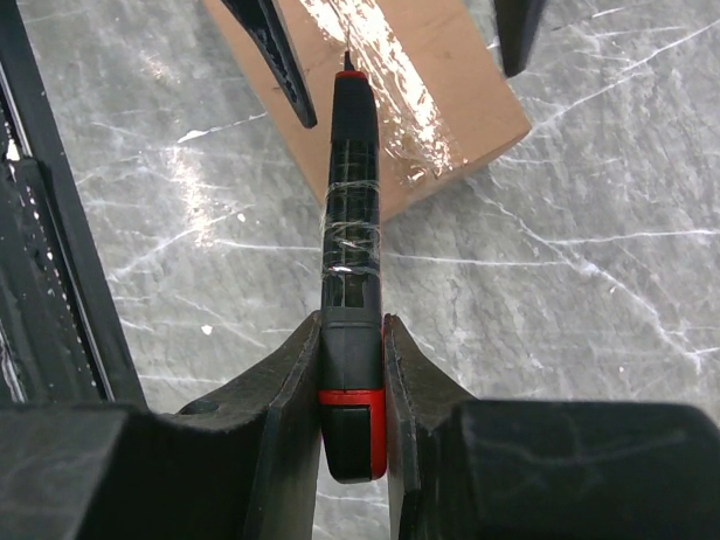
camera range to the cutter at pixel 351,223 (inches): 5.3
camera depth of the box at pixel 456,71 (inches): 12.8
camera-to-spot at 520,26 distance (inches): 5.8
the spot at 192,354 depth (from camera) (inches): 16.6
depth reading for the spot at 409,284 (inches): 16.9
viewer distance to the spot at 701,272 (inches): 17.2
